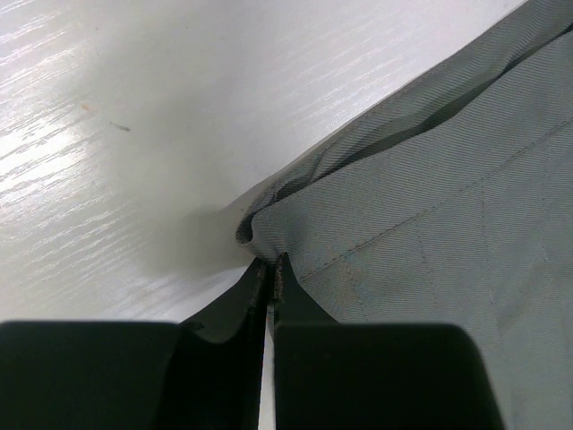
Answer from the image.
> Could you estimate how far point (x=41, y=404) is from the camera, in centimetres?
3.0 cm
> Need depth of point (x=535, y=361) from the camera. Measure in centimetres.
23.9 cm
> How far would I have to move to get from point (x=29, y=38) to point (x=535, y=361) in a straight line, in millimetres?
319 mm
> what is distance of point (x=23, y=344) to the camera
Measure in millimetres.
33 mm
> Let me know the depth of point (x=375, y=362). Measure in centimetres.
3.2 cm
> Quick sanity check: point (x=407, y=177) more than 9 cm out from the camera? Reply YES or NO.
YES
